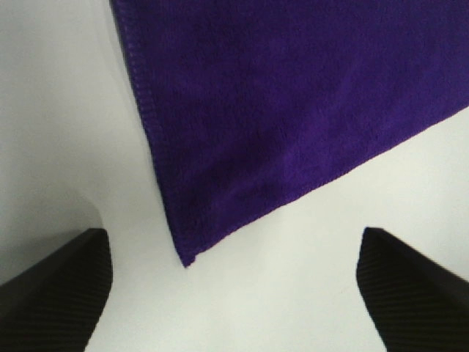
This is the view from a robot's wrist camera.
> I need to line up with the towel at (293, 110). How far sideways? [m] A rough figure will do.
right 0.03 meters
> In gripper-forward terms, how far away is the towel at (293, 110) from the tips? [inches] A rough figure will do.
approximately 2 inches
